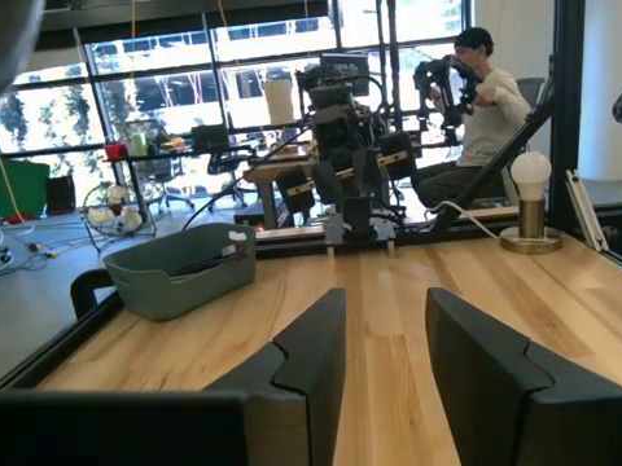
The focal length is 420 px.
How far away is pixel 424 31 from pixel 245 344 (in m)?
4.50

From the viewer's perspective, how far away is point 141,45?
4492mm

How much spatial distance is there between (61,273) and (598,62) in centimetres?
506.6

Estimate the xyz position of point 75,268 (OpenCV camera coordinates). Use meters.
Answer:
(-1.958, 0.300, 3.687)

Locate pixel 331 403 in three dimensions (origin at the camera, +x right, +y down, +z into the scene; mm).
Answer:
(4, 32, 79)

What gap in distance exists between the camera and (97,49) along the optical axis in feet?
14.90

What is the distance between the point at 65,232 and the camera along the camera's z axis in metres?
4.37

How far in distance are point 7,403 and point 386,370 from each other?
408mm

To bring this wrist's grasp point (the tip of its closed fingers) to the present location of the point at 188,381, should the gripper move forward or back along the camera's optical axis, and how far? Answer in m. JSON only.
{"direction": "forward", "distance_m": 0.339}

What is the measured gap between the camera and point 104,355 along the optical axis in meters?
0.53

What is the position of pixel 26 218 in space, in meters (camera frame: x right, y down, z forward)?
(-2.773, -0.144, 4.356)

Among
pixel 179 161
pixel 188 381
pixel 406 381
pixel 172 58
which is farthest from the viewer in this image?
pixel 172 58

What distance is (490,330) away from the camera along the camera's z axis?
76 mm

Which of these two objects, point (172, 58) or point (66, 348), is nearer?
point (66, 348)

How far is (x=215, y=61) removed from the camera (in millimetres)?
4416

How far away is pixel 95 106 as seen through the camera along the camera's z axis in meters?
4.63

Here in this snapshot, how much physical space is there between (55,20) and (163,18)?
44.11 inches

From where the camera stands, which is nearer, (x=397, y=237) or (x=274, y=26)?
(x=397, y=237)

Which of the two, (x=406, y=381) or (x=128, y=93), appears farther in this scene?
(x=128, y=93)

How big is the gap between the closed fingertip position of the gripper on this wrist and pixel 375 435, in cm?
27.0

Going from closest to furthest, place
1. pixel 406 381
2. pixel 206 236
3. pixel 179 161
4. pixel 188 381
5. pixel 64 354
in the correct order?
1. pixel 406 381
2. pixel 188 381
3. pixel 64 354
4. pixel 206 236
5. pixel 179 161

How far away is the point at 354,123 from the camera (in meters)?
0.57

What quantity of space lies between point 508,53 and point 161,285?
444.9 cm

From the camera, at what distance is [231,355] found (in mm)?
485

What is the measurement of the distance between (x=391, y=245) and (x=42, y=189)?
4.57 metres

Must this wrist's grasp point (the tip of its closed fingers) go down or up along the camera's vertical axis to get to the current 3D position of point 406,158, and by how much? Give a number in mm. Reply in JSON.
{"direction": "up", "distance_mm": 122}

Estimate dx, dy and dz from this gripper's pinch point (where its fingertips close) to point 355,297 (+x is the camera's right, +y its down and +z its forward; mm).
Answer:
(43, 69, 475)
